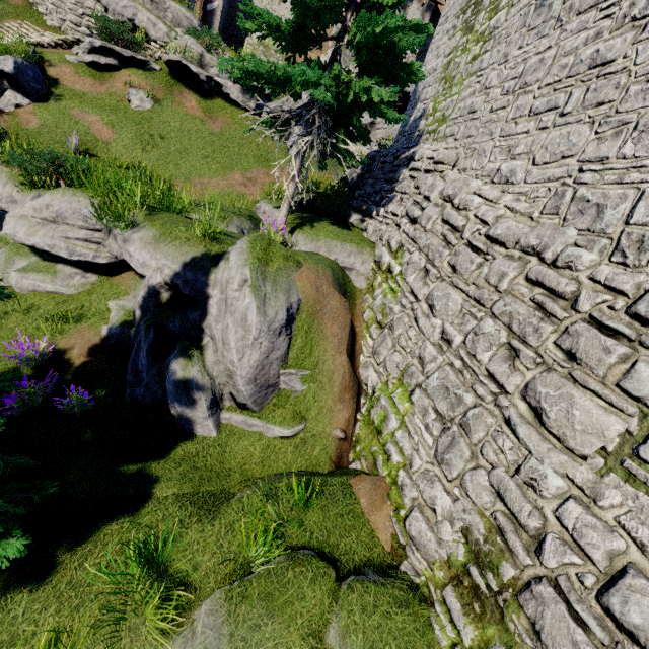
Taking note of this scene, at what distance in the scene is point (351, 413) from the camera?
20.9 feet

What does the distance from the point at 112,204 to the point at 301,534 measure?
292 inches

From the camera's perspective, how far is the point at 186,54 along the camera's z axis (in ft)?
50.6

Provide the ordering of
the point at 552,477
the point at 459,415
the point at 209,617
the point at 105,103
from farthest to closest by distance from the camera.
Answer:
the point at 105,103, the point at 459,415, the point at 209,617, the point at 552,477

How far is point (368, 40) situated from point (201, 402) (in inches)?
335

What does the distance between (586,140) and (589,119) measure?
13.3 inches

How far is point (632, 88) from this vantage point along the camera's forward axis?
4.06 meters

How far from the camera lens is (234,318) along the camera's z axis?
17.8ft

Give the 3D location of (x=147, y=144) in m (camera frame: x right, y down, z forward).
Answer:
(-7.73, -7.86, 14.17)

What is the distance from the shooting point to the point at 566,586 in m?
2.94

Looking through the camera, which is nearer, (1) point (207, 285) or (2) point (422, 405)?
(2) point (422, 405)

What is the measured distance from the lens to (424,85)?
1165 cm

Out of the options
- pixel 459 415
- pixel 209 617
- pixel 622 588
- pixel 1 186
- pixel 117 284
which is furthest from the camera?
pixel 1 186

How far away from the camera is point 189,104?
16078mm

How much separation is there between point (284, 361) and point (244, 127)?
15622mm

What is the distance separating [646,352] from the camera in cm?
313

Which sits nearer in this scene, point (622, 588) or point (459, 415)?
point (622, 588)

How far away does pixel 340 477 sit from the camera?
213 inches

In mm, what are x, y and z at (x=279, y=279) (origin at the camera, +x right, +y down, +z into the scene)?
(-831, -831, 5977)

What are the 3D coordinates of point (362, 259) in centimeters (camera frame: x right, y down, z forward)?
(105, -180, 894)

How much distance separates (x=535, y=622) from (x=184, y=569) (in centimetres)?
390

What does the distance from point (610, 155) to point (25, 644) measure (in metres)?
8.70

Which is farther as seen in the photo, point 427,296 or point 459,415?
point 427,296
